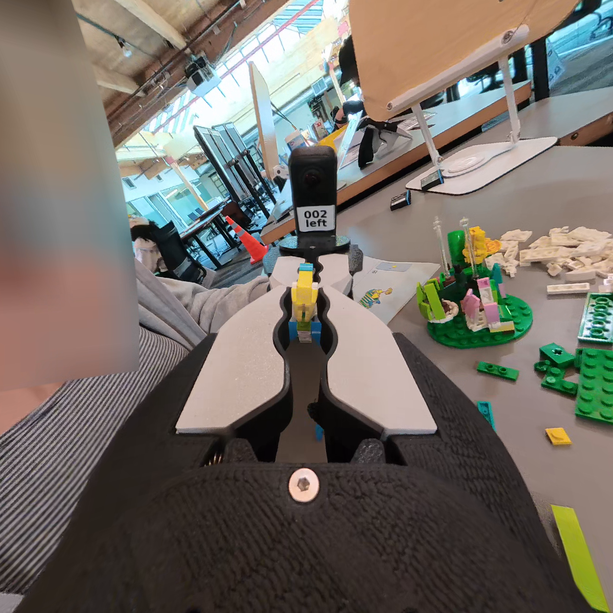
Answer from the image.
Question: Measured from the camera, is the spot at (517,374) farther than the spot at (222,404)?
Answer: yep

Question: Measured from the camera, is the spot at (582,319) farther than the spot at (590,95)?
Answer: nope

Question: Measured from the camera, is the spot at (367,484) farther than the spot at (339,269)?
Answer: nope

